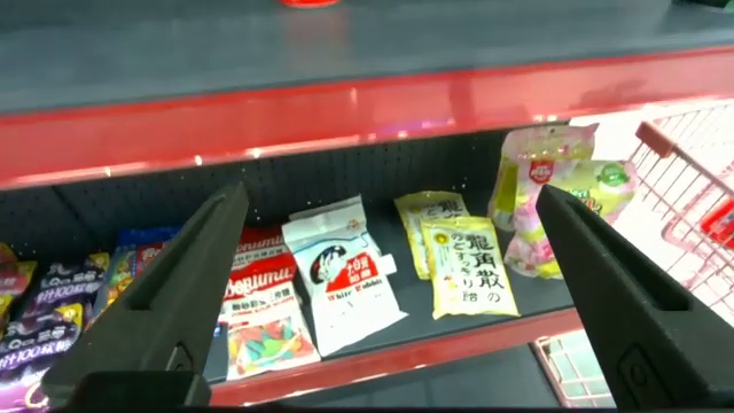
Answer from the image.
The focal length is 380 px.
Report the depth value at the spot at pixel [343, 125].
0.244 metres
Farther one, the spot at pixel [216, 21] or the spot at pixel [173, 157]?
the spot at pixel [216, 21]
how far is the spot at pixel [279, 172] from the spot at pixel [216, 21] in real life
0.337 metres
I need to know which of the spot at pixel [95, 168] and the spot at pixel [279, 172] is farther from the camera.
the spot at pixel [279, 172]
Need depth of the spot at pixel [37, 213] from the camera.
0.594 metres
I want to know how far the spot at pixel [598, 32] is from the camera.
0.291 metres
